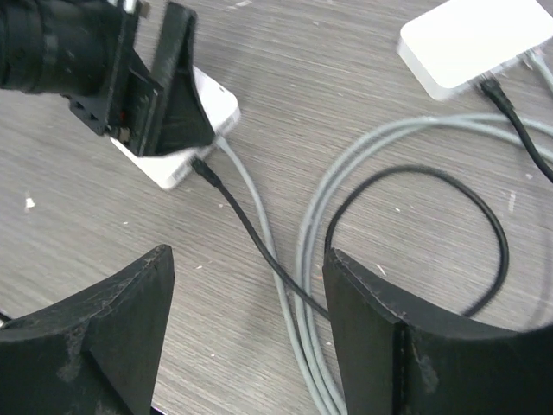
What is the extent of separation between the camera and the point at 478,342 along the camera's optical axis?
0.049 meters

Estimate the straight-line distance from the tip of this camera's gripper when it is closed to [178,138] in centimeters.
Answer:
16.9

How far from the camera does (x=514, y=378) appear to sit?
47 mm

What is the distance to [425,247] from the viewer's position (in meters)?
0.298

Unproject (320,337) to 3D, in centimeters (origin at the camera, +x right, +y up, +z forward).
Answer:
(3.4, -10.1, 29.1)

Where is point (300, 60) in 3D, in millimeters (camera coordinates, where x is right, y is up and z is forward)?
(22, 138, 356)

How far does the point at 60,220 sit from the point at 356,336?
1.093 ft

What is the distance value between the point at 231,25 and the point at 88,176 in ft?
0.681

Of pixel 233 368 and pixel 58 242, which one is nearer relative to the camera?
pixel 233 368

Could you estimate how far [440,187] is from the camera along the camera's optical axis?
0.309 meters

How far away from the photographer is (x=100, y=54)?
0.223m

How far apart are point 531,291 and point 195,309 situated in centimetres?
25.6

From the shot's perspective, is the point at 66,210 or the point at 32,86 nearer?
the point at 32,86

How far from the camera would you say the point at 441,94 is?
32.1 centimetres

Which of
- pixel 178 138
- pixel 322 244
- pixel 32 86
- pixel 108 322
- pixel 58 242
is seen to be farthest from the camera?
pixel 58 242

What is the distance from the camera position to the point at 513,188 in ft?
0.989

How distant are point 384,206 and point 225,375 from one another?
18.7cm

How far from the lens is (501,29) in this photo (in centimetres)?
31.8

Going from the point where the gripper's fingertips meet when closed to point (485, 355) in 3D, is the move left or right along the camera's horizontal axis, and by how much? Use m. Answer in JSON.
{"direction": "right", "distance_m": 0.038}

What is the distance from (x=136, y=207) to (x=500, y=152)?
315mm

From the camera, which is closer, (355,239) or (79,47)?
(79,47)

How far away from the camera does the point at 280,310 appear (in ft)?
0.981

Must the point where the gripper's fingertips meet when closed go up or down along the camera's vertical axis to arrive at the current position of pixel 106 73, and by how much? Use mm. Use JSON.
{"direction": "up", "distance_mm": 104}

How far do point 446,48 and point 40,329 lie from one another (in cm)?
35.0

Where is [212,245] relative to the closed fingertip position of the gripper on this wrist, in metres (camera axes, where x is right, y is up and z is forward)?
(-0.044, -0.013, 0.171)

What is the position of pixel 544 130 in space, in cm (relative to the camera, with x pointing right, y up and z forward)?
(21.4, 6.1, 30.9)

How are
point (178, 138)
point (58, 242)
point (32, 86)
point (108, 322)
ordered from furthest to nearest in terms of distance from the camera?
point (58, 242) → point (178, 138) → point (32, 86) → point (108, 322)
